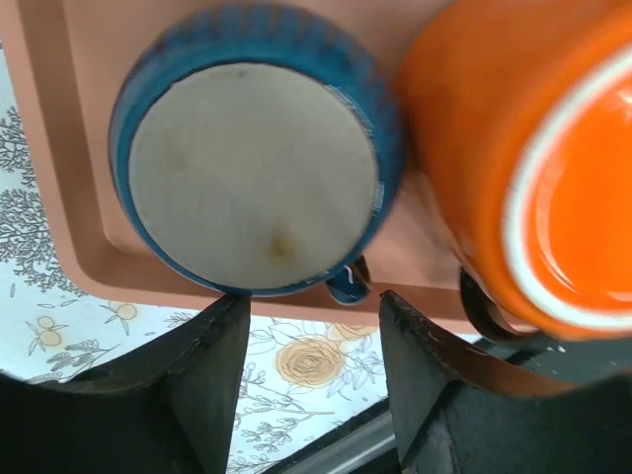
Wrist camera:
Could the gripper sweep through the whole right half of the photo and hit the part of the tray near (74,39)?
no
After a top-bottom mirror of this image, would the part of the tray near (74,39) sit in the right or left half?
left
